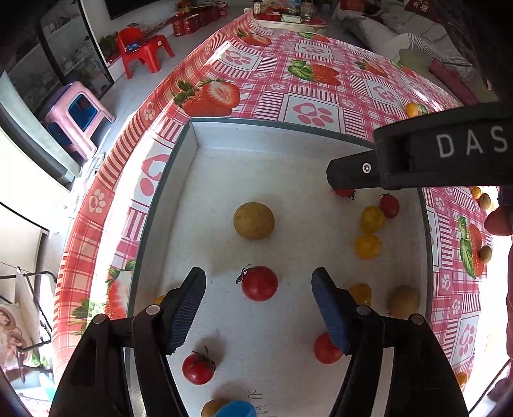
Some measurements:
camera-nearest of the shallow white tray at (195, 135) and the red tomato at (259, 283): the red tomato
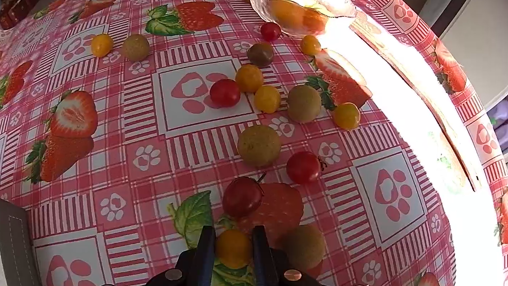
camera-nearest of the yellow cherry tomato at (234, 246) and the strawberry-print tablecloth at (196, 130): the yellow cherry tomato
